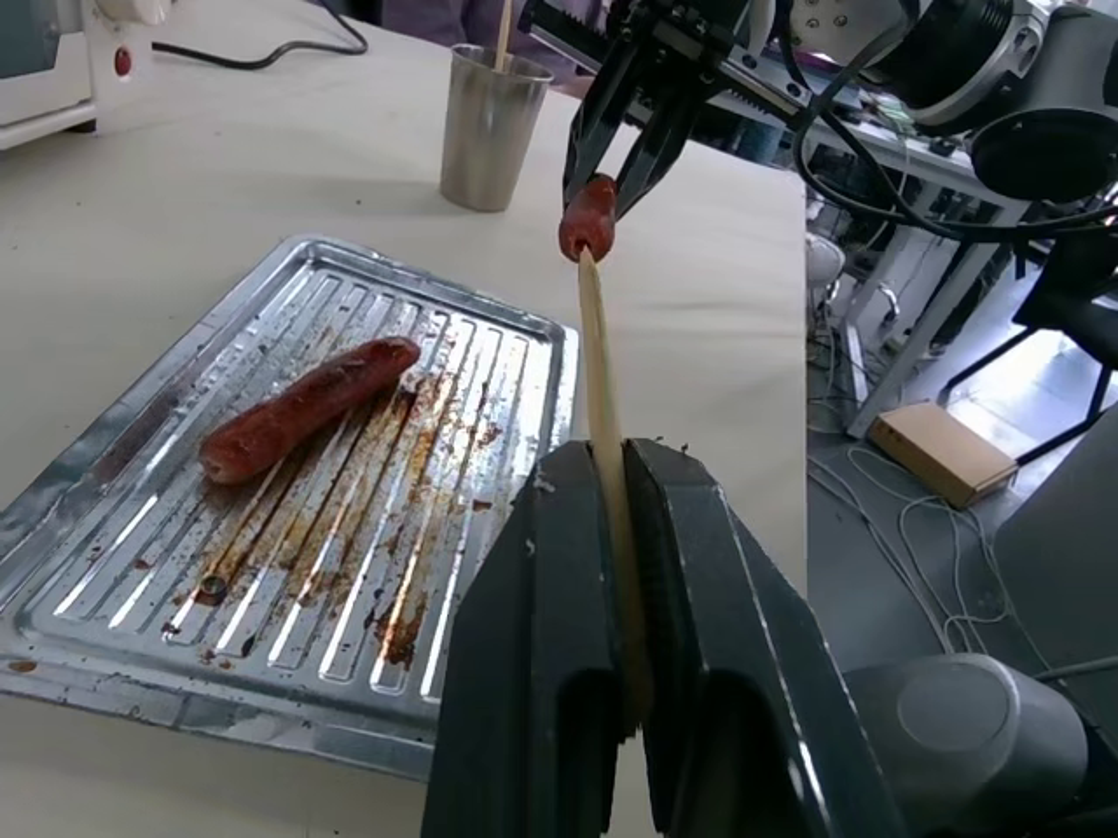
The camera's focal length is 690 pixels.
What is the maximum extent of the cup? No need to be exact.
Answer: The true length of the cup, not its pixel size, is 107mm.
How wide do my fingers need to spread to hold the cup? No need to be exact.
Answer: The cup measures 53mm across.
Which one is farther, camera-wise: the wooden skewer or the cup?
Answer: Between the wooden skewer and the cup, the one lying at greater depth is the cup.
